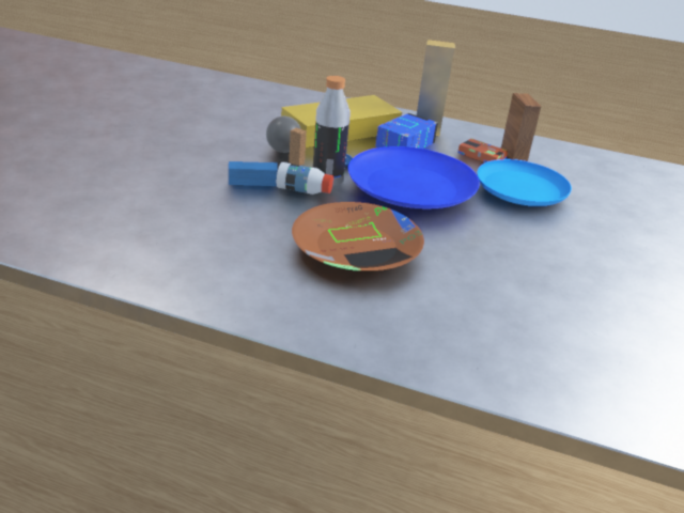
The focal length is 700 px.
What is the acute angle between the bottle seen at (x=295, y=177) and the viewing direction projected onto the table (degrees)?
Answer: ~79°
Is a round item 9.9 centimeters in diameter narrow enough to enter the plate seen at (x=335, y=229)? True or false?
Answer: True
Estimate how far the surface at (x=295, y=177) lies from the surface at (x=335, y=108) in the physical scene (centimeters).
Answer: ~13.0 centimeters
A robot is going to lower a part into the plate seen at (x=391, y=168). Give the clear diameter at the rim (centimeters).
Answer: ~22.7 centimeters
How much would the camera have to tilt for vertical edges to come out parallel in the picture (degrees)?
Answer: ~32°
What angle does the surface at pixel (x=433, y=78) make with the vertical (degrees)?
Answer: ~0°
